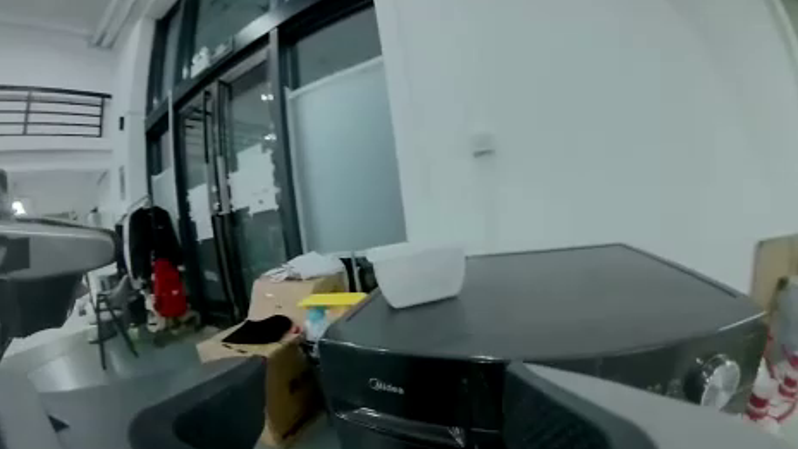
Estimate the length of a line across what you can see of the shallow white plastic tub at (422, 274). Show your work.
Real size ≈ 14.9 cm
Edges: (376, 280), (464, 263)
Apparent size = √((464 − 376)² + (280 − 263)²) = 90 px
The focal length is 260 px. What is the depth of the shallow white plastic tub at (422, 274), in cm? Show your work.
Depth = focal length × real size / apparent size = 260 × 14.9 / 90 = 43.0 cm
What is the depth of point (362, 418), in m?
0.321
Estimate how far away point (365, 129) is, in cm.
161.3
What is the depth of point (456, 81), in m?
1.031
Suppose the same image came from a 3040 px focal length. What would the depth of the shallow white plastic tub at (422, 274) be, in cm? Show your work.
Depth = focal length × real size / apparent size = 3040 × 14.9 / 90 = 503.3 cm
